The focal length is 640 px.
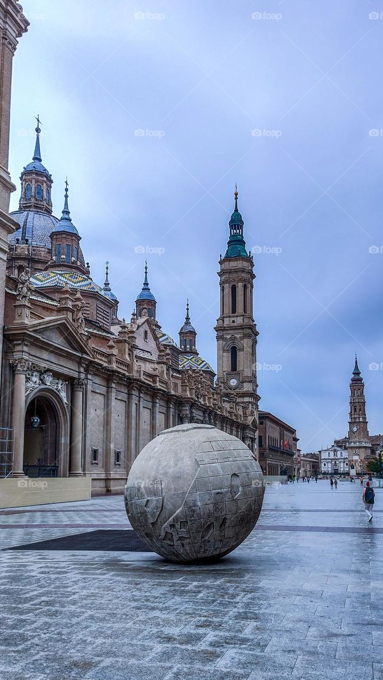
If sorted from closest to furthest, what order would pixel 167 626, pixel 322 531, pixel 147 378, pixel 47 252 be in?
pixel 167 626 → pixel 322 531 → pixel 147 378 → pixel 47 252

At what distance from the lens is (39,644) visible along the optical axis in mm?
6094

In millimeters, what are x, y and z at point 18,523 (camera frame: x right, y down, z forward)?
(-5173, 5495, 19028)

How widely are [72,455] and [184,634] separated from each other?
1175 inches

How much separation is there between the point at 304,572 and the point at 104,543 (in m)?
5.22

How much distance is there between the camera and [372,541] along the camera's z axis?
14.1 m

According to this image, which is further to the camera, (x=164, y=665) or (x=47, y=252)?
(x=47, y=252)

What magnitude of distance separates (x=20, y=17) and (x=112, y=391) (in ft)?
72.0

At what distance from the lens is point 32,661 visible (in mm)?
5609

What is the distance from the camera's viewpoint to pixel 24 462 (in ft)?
116

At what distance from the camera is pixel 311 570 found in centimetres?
1001

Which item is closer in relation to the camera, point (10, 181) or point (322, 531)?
point (322, 531)

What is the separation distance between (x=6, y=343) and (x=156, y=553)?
19.4 meters

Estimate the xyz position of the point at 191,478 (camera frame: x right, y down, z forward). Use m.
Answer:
(0.00, 2.11, 9.68)

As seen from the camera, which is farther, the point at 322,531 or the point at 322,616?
the point at 322,531

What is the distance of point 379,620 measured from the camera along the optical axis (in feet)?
23.2

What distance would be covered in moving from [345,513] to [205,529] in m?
15.2

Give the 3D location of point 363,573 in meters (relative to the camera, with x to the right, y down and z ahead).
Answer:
(2.65, 3.61, 9.87)

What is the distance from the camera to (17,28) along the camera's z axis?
31734 millimetres

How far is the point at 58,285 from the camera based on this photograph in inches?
2023

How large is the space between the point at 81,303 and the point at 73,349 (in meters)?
3.57

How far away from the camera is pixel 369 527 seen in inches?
693

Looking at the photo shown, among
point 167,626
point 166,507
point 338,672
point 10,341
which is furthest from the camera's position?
point 10,341
